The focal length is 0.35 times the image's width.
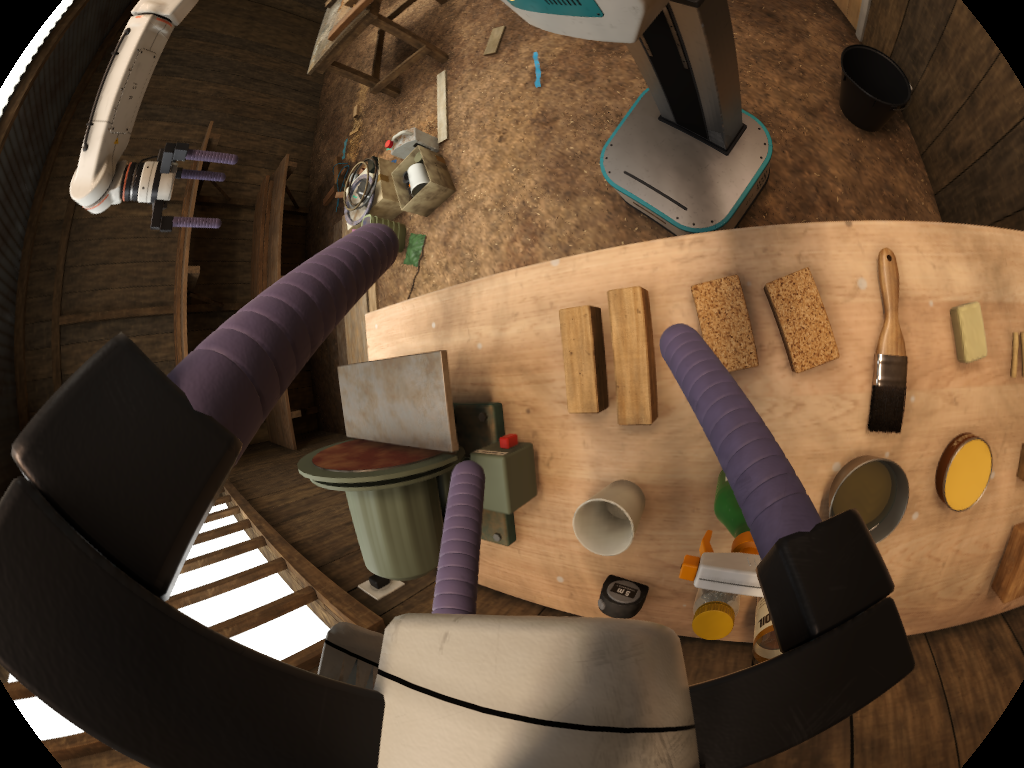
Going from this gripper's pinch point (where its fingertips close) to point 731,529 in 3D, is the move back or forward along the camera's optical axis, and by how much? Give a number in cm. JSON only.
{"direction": "forward", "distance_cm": 14.9}

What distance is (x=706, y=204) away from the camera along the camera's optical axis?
859 millimetres

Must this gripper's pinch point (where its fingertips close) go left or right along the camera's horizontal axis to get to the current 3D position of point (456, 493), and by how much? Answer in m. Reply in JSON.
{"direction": "left", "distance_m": 0.024}

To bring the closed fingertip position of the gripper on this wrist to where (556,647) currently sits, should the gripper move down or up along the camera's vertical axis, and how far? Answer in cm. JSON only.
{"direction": "down", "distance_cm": 3.9}

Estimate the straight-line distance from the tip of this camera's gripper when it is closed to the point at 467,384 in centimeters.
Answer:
49.6

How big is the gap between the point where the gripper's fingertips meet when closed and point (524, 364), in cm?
41.8

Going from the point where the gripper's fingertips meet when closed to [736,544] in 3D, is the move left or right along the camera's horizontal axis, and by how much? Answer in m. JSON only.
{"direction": "right", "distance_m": 0.196}

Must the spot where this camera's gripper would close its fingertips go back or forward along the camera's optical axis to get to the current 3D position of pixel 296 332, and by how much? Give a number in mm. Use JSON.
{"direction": "back", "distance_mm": 87}

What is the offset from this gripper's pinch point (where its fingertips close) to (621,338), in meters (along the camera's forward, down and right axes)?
(0.280, -0.046, 0.135)

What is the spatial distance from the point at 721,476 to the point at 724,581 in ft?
0.638

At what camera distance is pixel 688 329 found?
0.118m

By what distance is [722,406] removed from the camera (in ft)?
0.285

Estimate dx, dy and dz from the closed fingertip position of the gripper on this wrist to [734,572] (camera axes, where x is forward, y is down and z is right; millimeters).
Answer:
(67, 153, 170)

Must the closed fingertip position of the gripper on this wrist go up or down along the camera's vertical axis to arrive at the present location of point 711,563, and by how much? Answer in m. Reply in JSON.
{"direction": "down", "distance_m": 0.149}

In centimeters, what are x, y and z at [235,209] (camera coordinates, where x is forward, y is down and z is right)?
(218.3, -152.2, -241.1)

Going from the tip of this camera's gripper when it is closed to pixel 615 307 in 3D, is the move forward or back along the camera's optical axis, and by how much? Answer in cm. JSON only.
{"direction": "forward", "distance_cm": 27.9}

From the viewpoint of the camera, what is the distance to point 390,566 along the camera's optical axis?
0.458 metres

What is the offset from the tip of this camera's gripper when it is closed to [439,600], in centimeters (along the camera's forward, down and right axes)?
(-2.7, 9.0, -2.6)
